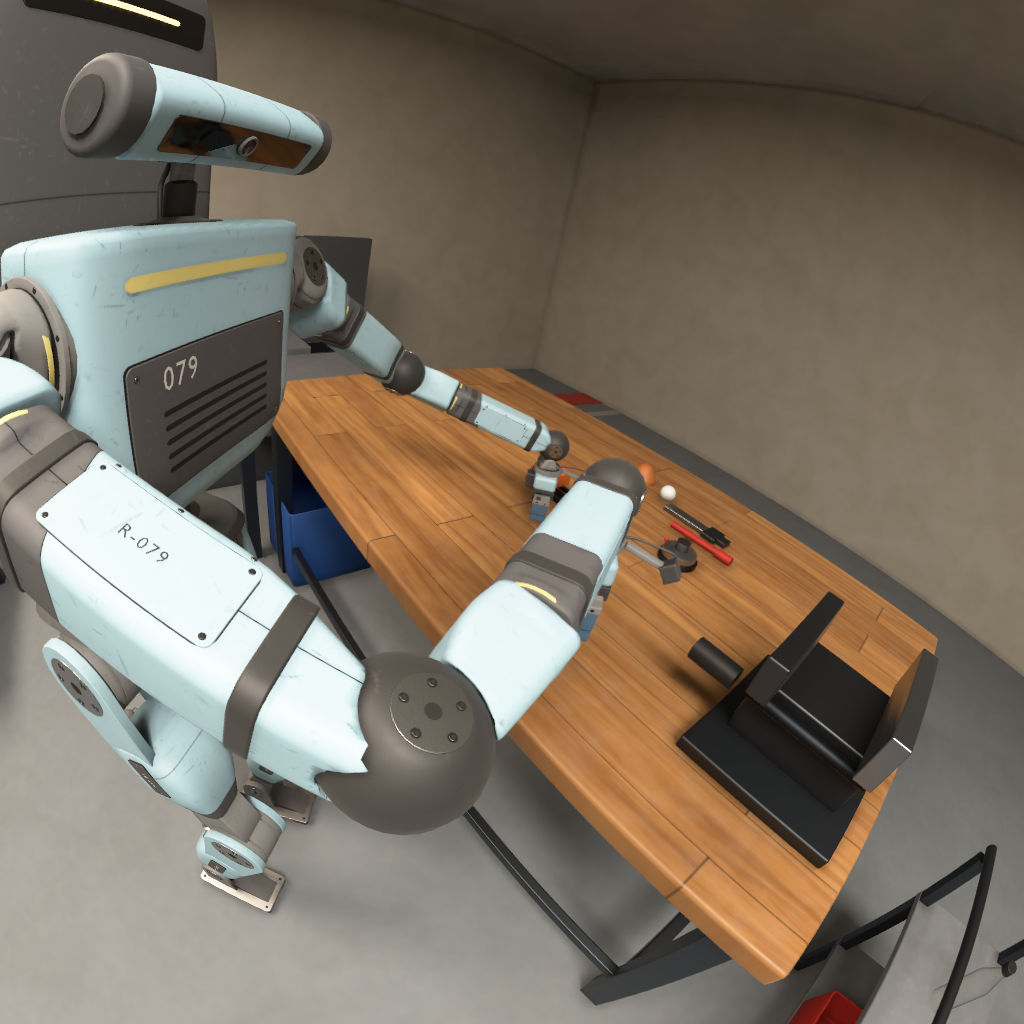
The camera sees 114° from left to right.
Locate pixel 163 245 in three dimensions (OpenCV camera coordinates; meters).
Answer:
(-0.301, -0.230, 0.330)

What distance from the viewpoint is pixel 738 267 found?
3803 millimetres

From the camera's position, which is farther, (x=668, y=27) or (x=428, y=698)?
(x=668, y=27)

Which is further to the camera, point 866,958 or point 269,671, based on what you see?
point 866,958

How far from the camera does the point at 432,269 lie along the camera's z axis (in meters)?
4.530

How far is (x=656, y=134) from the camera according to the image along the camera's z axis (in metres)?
3.972

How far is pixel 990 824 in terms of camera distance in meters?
1.367

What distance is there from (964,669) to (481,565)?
3510 millimetres

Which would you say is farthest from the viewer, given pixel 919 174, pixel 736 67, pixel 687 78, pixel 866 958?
pixel 687 78

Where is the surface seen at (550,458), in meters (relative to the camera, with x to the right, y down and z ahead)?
(0.092, -0.127, 1.214)

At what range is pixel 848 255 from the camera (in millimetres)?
3033

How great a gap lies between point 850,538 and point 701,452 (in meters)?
1.598

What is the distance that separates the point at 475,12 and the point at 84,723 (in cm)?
537.7

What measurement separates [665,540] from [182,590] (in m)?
1.217

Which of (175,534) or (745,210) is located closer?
(175,534)

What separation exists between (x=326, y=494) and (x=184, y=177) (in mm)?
959

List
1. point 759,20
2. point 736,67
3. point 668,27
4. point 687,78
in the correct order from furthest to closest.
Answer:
1. point 687,78
2. point 736,67
3. point 668,27
4. point 759,20

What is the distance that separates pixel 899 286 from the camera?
2.791 m

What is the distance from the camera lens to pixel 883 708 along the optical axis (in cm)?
68.1

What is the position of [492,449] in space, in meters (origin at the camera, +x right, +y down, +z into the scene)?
(-0.063, -0.201, 1.642)

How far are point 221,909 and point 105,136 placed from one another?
1606 mm

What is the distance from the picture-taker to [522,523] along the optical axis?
4.233ft

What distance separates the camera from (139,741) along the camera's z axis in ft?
1.771
